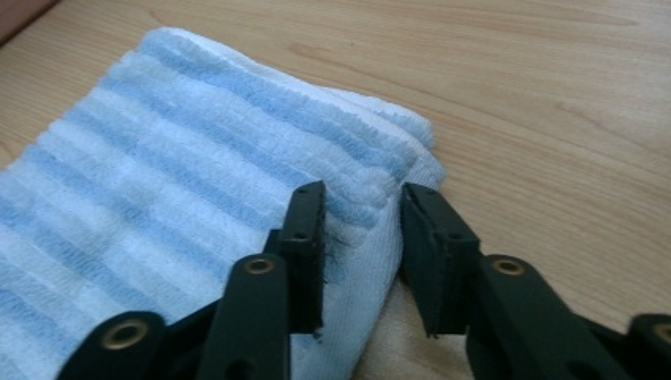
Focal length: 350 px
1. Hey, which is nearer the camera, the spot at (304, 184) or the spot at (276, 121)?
The spot at (304, 184)
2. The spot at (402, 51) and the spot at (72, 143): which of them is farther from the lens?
The spot at (402, 51)
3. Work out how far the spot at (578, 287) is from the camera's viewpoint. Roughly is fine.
99 mm
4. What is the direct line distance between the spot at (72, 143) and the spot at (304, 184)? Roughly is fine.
89 mm
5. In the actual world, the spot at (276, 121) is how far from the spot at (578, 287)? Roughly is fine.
105 mm
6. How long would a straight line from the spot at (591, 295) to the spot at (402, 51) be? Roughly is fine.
116 mm
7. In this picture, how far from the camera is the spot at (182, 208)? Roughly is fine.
108 mm
